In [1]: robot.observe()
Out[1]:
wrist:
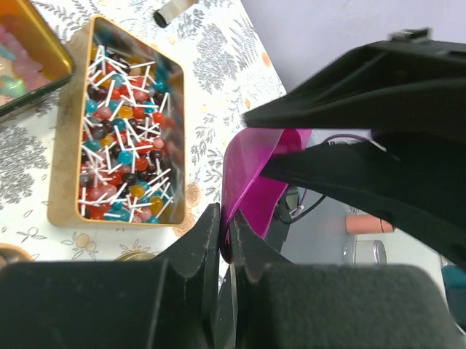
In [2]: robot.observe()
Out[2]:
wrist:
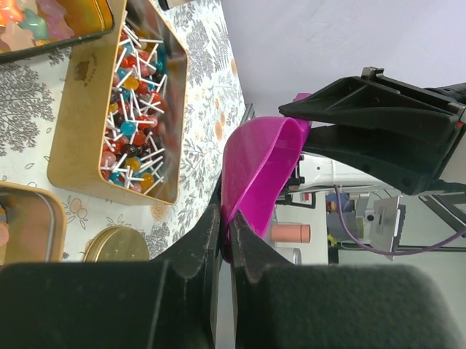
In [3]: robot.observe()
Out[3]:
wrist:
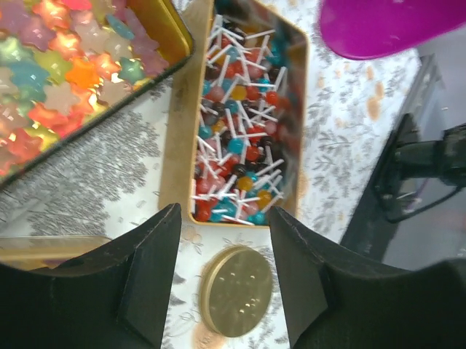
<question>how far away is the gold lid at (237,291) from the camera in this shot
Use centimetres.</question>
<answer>26.9</answer>
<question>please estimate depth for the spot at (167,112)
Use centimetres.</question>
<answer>24.1</answer>
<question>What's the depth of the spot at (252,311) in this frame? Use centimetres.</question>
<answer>27.9</answer>
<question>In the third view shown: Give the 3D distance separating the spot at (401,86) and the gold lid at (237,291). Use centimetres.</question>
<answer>49.1</answer>
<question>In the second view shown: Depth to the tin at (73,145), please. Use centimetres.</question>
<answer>21.5</answer>
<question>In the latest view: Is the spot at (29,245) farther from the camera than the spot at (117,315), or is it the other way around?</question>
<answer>spot at (29,245)</answer>
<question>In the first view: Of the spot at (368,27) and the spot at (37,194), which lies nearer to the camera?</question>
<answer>spot at (37,194)</answer>
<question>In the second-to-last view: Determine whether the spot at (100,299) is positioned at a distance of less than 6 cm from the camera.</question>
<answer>yes</answer>
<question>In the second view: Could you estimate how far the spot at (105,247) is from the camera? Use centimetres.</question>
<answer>25.6</answer>
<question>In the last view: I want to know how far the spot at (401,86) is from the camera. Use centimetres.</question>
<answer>52.4</answer>
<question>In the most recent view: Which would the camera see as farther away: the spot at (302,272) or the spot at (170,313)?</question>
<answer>spot at (170,313)</answer>
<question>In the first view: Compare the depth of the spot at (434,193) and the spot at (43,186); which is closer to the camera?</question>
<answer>spot at (434,193)</answer>
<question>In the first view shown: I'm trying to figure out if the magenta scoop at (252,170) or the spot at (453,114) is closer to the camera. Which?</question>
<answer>spot at (453,114)</answer>
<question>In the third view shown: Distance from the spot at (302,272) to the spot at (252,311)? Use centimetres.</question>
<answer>22.3</answer>
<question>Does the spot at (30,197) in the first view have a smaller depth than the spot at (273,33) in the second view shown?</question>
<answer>yes</answer>
